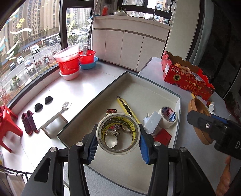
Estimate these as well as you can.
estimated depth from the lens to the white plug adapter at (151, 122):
18.2 centimeters
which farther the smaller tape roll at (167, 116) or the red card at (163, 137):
the smaller tape roll
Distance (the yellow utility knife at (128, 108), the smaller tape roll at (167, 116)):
11.9 centimeters
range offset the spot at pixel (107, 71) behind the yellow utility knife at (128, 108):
112.3 centimeters
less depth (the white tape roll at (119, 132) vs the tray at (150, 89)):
the white tape roll
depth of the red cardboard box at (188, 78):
30.0 centimeters
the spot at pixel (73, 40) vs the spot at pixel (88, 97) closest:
the spot at pixel (88, 97)
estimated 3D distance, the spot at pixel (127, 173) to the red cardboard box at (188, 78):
39.8 centimeters
